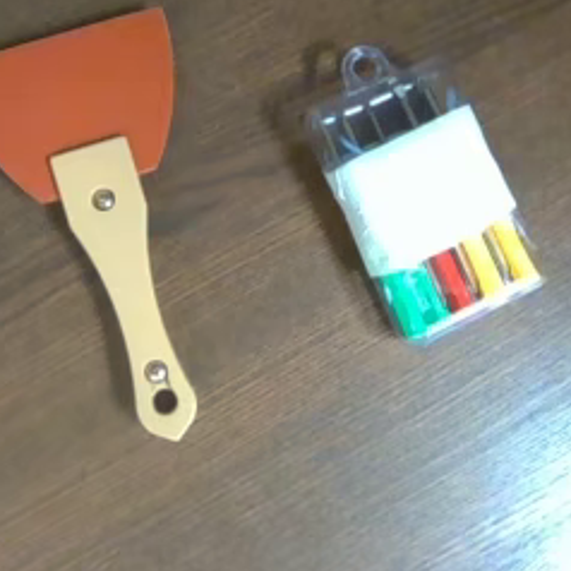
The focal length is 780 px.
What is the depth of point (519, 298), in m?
0.35
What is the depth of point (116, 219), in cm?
33.3
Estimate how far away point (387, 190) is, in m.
0.33
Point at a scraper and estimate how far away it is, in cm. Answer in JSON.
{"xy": [97, 181], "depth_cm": 33.5}
